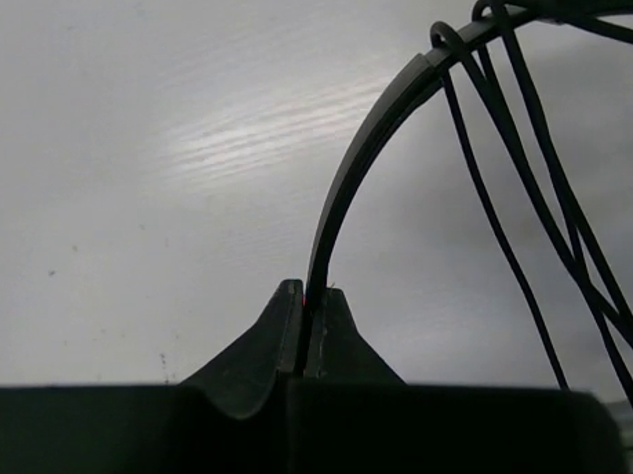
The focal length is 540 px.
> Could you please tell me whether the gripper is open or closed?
Closed, or nearly so
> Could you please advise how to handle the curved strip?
Move it gently, avoiding sharp bends
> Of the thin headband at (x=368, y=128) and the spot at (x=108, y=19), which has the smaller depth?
The thin headband at (x=368, y=128)
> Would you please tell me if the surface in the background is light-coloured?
Yes, it is
